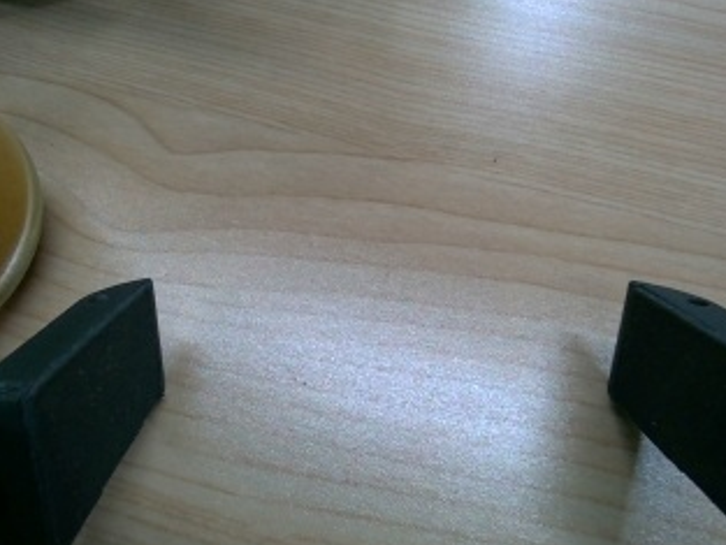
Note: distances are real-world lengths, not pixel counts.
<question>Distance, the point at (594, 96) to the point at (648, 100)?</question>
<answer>1.3 centimeters.</answer>
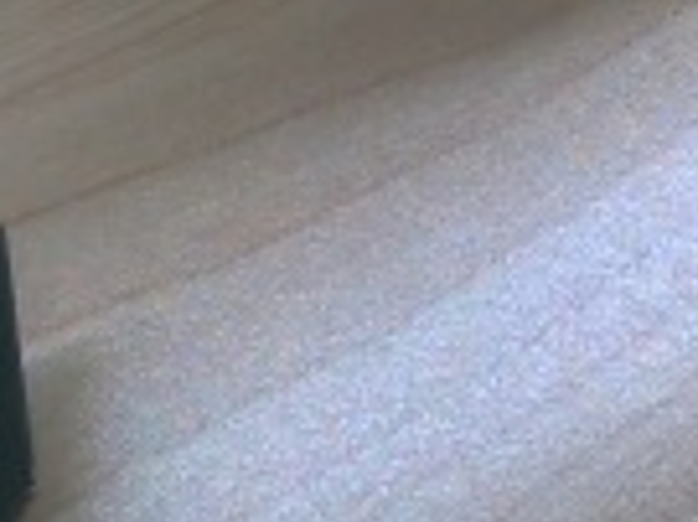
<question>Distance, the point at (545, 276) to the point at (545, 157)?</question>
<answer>1.6 centimeters.</answer>
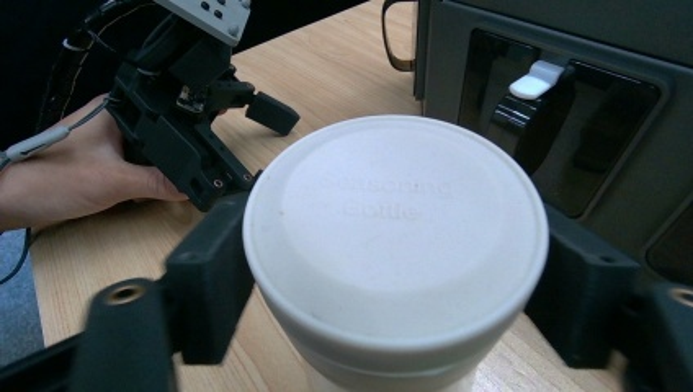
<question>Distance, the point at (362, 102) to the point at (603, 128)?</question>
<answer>19.8 centimeters.</answer>
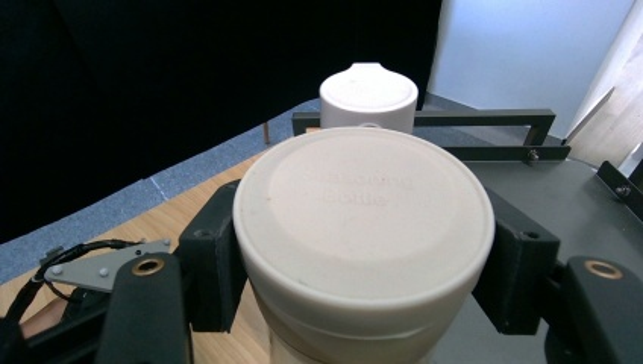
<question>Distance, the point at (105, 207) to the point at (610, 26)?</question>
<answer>220.7 centimeters.</answer>
